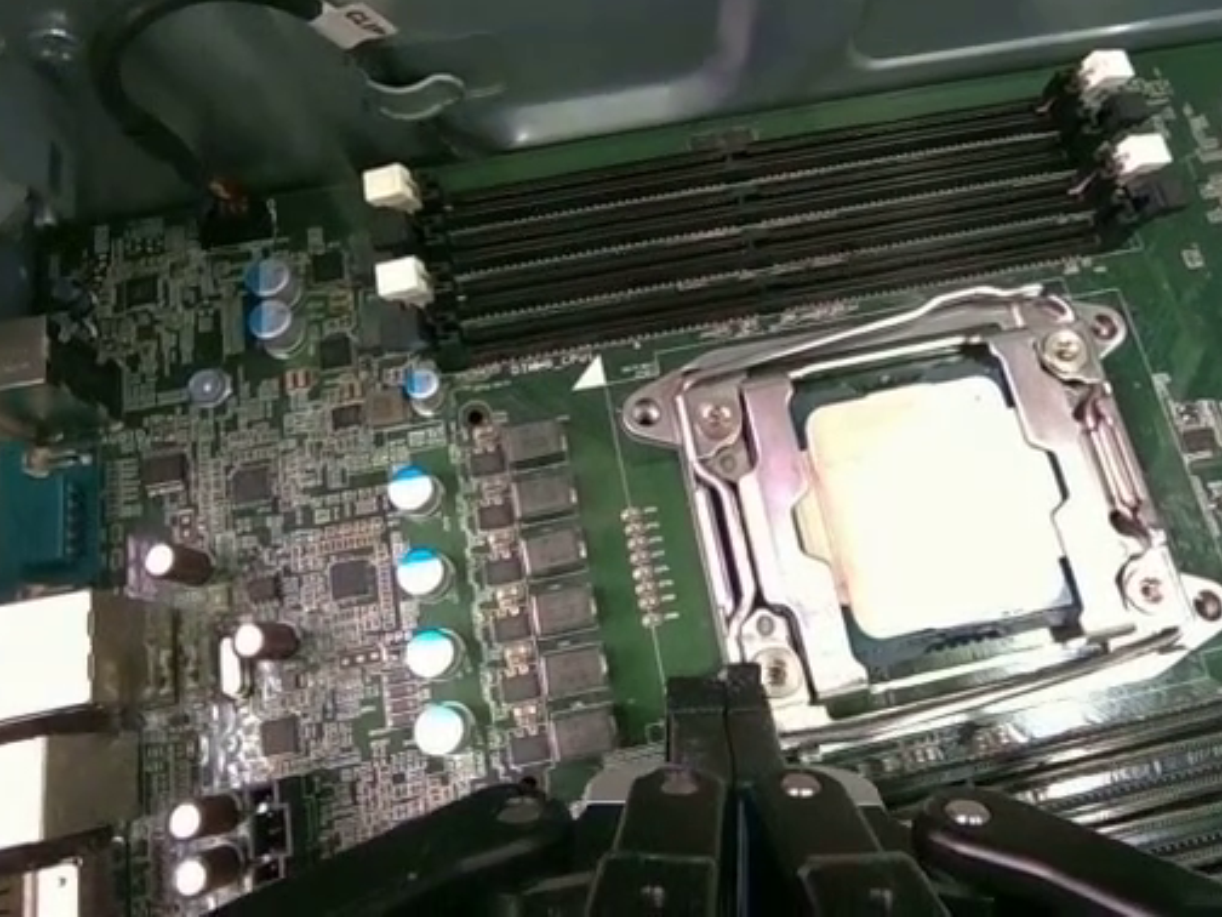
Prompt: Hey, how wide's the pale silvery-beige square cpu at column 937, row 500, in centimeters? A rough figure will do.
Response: The real width of the pale silvery-beige square cpu at column 937, row 500 is roughly 5 cm.

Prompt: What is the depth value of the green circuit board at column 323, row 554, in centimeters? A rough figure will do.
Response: Seen from the camera, the green circuit board at column 323, row 554 lies at a depth of 18 cm.

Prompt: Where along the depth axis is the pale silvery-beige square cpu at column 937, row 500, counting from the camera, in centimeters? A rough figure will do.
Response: The pale silvery-beige square cpu at column 937, row 500 appears at a camera distance of 17 cm.

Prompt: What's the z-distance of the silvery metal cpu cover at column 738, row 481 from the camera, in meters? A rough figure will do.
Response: In camera coordinates, the silvery metal cpu cover at column 738, row 481 has a depth of 0.18 m.

